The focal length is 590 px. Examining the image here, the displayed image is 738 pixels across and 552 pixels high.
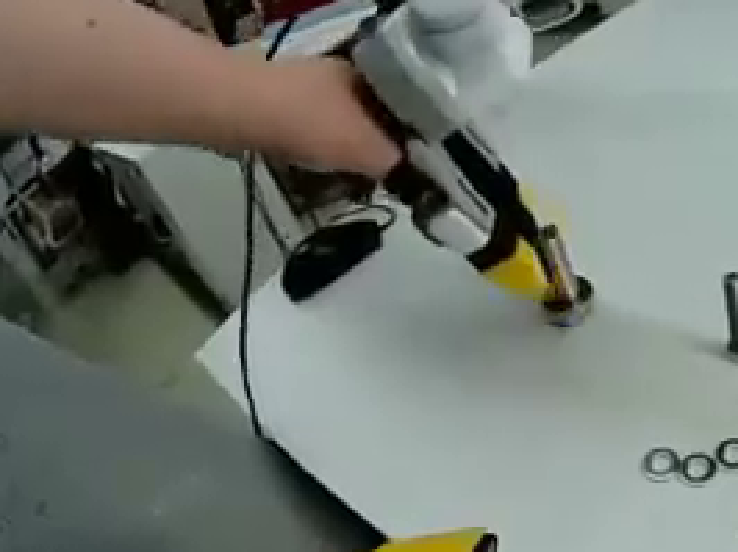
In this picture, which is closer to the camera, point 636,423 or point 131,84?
point 131,84

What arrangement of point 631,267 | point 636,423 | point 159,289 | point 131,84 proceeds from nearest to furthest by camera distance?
point 131,84
point 636,423
point 631,267
point 159,289

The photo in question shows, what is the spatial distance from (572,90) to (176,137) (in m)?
0.558

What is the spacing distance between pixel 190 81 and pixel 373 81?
0.297 feet

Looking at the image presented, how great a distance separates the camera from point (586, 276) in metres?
0.400

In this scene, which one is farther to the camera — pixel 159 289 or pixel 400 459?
pixel 159 289

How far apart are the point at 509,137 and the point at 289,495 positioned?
45.6cm

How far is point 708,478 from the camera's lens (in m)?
0.238

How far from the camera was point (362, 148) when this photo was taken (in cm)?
28.8

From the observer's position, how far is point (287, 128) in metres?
0.282

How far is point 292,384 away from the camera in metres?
0.475

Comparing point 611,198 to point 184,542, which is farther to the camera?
point 611,198

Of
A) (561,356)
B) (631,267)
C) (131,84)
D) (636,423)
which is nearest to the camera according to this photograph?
(131,84)

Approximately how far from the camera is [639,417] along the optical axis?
0.945 ft

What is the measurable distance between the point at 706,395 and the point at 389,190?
0.204m

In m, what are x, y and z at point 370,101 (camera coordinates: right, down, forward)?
(-0.003, -0.087, 0.289)

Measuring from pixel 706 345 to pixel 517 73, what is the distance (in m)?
0.192

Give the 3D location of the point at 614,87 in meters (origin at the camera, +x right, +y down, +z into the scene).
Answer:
(0.283, -0.232, 0.635)

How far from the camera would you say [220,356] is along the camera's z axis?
572mm

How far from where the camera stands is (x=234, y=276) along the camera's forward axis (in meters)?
2.387

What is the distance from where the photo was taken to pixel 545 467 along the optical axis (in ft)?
0.975

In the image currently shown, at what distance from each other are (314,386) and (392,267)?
0.139m

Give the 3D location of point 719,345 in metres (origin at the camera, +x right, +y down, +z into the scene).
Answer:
(0.201, 0.042, 0.294)
